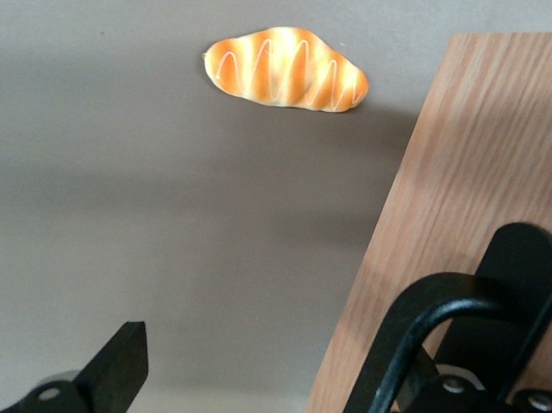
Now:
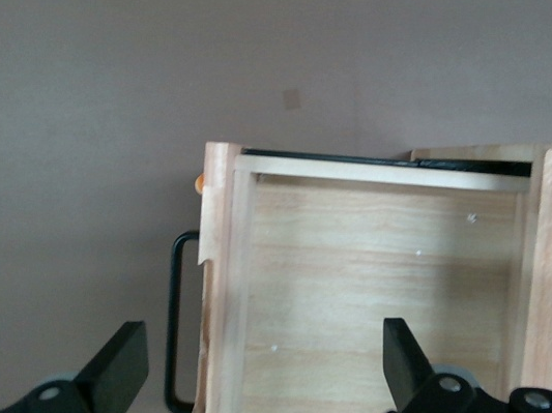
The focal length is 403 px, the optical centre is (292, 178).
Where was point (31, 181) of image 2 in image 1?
out of view
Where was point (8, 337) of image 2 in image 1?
out of view
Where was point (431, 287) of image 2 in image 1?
out of view
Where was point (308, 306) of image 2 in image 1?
hidden
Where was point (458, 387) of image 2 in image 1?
on the gripper
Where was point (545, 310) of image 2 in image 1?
out of view
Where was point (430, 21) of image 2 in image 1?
out of view
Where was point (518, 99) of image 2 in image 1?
out of view
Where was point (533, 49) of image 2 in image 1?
out of view
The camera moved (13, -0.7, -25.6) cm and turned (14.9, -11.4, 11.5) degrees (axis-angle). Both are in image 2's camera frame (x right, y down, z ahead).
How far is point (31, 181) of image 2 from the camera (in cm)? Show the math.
Same point in image 1: out of view, so can't triangulate
Depth by eye ≈ 60.6 cm
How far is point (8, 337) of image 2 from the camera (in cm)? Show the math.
Same point in image 1: out of view, so can't triangulate
Depth by eye ≈ 61.9 cm
